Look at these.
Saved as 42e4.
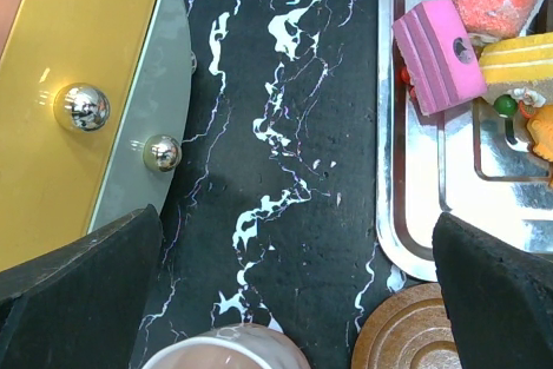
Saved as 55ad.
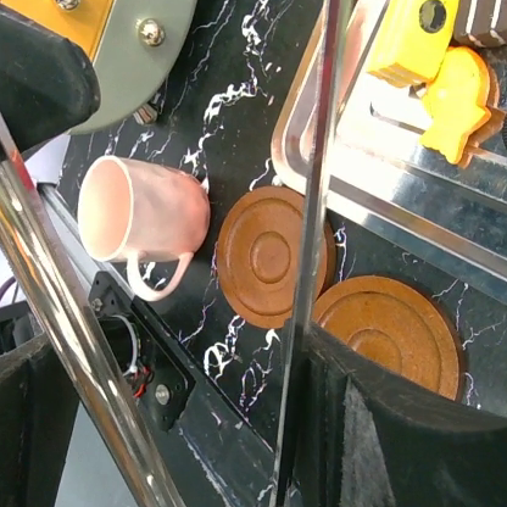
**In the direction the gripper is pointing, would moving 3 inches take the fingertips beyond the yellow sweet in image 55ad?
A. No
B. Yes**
A. No

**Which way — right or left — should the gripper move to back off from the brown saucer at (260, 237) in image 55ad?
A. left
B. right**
A. left

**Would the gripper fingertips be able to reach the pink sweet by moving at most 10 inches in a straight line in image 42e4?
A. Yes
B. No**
A. Yes

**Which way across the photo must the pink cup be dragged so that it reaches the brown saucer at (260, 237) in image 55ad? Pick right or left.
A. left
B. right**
B. right

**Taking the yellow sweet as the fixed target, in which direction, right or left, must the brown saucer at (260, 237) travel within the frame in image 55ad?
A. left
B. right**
B. right

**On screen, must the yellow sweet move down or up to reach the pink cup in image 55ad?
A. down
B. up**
A. down

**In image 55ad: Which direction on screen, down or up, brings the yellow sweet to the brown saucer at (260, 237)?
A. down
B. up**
A. down

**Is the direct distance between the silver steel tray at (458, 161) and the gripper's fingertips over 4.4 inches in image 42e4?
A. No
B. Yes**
B. Yes

